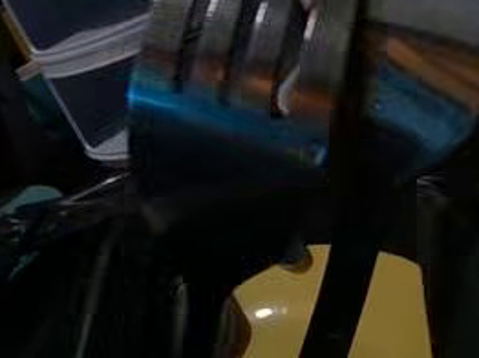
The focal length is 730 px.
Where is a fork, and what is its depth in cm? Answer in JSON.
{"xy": [231, 141], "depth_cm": 9.4}
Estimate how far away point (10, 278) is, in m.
0.48
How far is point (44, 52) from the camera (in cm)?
60.3
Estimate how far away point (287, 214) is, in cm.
9.6
